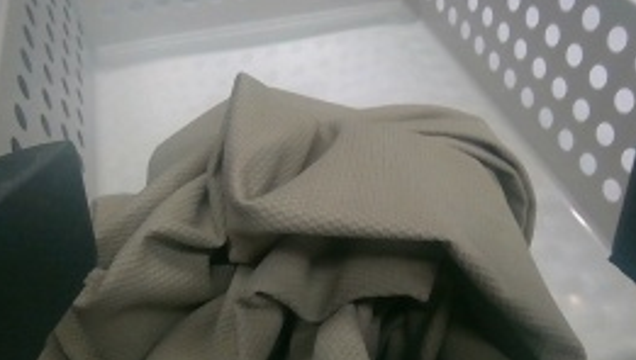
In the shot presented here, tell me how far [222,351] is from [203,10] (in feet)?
0.753

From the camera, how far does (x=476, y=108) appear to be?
26.7 cm

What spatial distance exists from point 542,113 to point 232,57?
162 millimetres

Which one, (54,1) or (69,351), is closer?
(69,351)

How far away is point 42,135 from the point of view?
0.173m

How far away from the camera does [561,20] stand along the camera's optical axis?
0.211m

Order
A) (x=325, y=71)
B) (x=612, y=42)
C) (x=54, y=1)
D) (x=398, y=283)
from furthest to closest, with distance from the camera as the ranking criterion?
(x=325, y=71) > (x=54, y=1) > (x=612, y=42) > (x=398, y=283)

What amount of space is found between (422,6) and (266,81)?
111mm

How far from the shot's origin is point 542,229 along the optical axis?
21.5cm

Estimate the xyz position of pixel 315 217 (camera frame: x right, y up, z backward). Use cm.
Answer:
(0.0, -0.9, -12.7)

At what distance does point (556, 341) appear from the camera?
129 millimetres

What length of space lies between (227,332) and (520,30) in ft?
0.611

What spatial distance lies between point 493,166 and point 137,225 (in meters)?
0.110

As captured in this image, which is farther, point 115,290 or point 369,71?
point 369,71

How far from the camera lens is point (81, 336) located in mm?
139

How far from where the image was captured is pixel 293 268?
13.4 cm

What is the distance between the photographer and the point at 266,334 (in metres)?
0.134

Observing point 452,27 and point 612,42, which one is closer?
point 612,42

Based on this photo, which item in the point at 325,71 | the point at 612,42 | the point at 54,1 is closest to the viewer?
the point at 612,42

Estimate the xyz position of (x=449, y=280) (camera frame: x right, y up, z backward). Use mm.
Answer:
(35, -27, -139)

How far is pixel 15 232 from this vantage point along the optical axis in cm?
6.8

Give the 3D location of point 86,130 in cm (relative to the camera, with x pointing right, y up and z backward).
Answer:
(-10.0, 2.2, -23.2)

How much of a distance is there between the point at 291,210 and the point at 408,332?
51 millimetres
